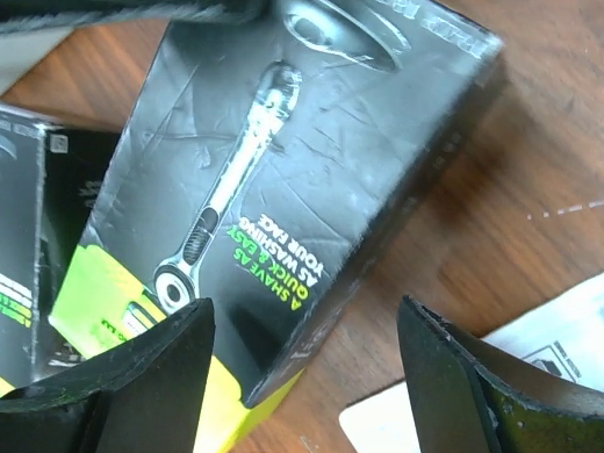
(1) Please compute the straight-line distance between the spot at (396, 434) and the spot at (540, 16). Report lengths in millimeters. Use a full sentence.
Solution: A string stretched from the spot at (396, 434) to the spot at (540, 16) would measure 167mm.
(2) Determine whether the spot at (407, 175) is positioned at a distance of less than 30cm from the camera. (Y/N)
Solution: Y.
